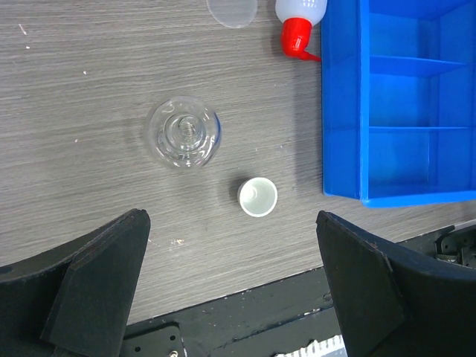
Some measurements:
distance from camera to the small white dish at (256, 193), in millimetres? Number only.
345
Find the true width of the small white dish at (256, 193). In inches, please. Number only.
1.8
